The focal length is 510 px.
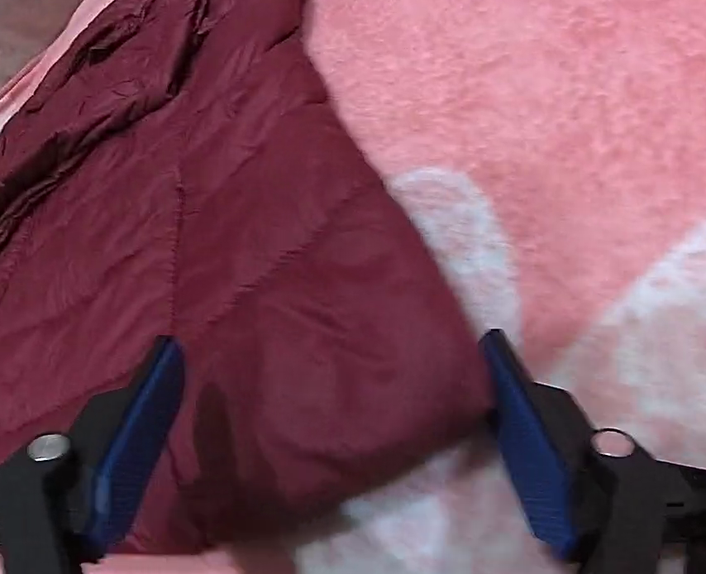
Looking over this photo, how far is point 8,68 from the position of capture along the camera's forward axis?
63.5 cm

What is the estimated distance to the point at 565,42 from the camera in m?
0.143

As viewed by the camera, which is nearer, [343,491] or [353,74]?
[343,491]

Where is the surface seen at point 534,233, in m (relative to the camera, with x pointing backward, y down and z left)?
(-0.127, -0.013, -0.047)

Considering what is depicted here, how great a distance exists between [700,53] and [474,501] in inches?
5.38

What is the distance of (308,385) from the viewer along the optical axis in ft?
0.406

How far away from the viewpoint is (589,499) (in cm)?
7.2

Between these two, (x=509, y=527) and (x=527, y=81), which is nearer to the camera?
(x=509, y=527)

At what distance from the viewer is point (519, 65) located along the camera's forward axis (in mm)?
150

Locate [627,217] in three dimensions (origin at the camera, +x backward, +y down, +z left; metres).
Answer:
(-0.113, -0.015, -0.068)

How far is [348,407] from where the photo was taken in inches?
4.53

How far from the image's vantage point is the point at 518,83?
5.79 inches

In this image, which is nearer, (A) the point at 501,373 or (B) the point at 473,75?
(A) the point at 501,373

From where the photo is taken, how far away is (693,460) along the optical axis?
84 millimetres

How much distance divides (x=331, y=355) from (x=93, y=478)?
0.217ft

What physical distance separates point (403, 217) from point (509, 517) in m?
0.083

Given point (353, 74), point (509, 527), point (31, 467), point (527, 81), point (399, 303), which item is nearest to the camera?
point (31, 467)

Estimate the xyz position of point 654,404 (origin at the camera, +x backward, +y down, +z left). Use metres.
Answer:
(-0.094, 0.027, -0.064)

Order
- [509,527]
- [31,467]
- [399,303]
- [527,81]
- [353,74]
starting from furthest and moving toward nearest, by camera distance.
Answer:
[353,74]
[527,81]
[399,303]
[509,527]
[31,467]

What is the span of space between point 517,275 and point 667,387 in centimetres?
4.8

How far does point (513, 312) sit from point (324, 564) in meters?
0.080

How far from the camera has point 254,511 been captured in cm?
12.0
